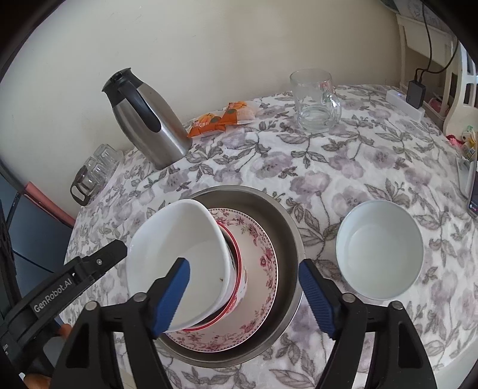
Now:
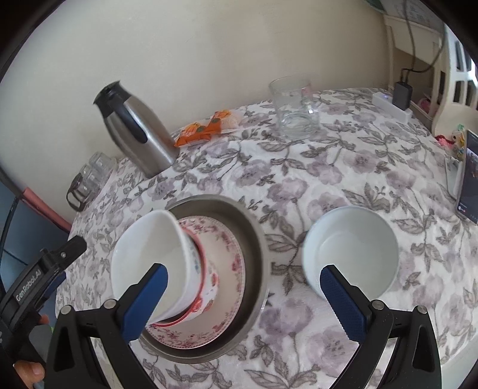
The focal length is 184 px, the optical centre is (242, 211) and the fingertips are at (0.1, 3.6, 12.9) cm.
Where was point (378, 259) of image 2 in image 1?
[403, 254]
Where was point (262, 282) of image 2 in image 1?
[297, 277]
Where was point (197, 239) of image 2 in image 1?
[226, 232]
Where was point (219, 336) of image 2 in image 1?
[250, 337]
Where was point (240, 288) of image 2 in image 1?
[273, 285]
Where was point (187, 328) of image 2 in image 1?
[216, 330]
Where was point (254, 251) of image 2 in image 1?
[285, 245]
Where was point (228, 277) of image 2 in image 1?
[257, 273]
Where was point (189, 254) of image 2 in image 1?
[226, 248]
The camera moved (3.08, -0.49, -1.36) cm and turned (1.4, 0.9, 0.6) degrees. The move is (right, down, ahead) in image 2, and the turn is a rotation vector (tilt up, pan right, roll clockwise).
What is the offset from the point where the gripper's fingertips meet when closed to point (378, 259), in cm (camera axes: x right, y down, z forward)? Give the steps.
Same point in image 1: (403, 254)
Lens distortion: too large to triangulate
Depth by eye ≈ 17.1 cm
Right of the camera ≈ 16.3 cm
Down from the camera ≈ 5.8 cm
From the fingertips = (right, down, depth) − fingertips = (16.3, 5.8, 17.1) − (0.1, 3.6, 12.9) = (16.2, 2.2, 4.2) cm
Between the fingers? no
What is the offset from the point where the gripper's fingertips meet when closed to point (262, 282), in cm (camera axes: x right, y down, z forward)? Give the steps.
Same point in image 1: (297, 277)
Lens distortion: too large to triangulate
Depth by eye ≈ 17.3 cm
Right of the camera ≈ 2.0 cm
Down from the camera ≈ 7.0 cm
From the fingertips = (right, down, depth) − fingertips = (2.0, 7.0, 17.3) − (0.1, 3.6, 12.9) = (1.9, 3.4, 4.4) cm
Between the fingers? no
